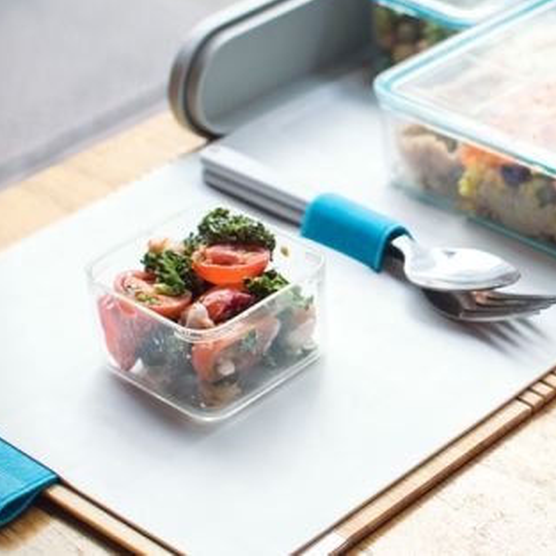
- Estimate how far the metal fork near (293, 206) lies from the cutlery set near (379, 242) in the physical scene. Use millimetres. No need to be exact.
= 45
